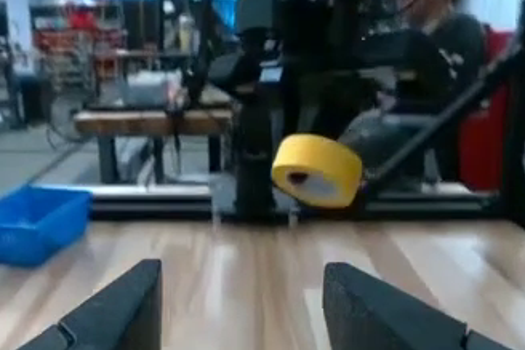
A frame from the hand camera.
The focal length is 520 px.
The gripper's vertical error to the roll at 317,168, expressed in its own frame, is 43 millimeters down.
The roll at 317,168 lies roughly 258 millimeters from the fingertips.
